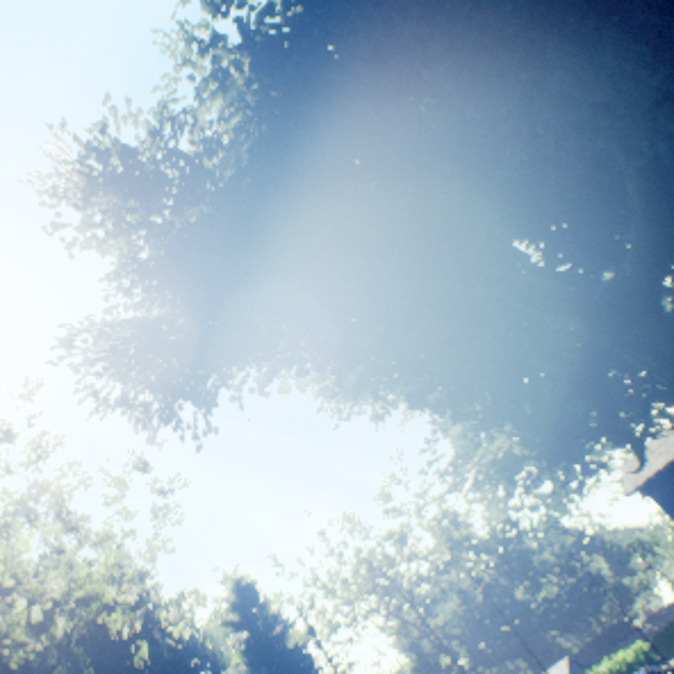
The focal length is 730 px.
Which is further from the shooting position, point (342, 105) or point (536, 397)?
point (536, 397)

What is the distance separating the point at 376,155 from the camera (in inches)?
841

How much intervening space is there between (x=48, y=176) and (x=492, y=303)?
17236 millimetres

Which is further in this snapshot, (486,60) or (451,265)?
(451,265)

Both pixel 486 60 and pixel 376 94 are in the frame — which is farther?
pixel 376 94

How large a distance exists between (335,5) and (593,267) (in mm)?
16626

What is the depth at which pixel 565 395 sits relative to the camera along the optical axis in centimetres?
3004

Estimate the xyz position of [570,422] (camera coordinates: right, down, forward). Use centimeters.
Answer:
(979, 372, 3449)

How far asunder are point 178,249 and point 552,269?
17.9 metres

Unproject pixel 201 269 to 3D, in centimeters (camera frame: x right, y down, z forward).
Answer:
(-436, -213, 2239)

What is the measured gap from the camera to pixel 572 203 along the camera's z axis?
2608 centimetres

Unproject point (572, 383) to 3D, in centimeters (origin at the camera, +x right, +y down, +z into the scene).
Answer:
(855, 175, 2986)

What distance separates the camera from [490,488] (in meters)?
30.5

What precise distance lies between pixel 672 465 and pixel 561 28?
2810 cm

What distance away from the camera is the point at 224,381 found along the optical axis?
2161 cm

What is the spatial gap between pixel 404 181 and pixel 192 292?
695 centimetres

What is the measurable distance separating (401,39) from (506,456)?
57.1ft

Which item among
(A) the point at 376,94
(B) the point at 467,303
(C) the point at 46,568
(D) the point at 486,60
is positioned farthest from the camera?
(C) the point at 46,568

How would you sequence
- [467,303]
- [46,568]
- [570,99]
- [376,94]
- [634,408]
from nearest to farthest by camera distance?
[570,99] < [376,94] < [467,303] < [634,408] < [46,568]

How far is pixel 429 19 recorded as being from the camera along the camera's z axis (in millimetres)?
19076

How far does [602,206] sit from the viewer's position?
85.5ft

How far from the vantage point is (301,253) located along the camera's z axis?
74.7 feet

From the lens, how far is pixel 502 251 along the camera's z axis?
29.2 metres
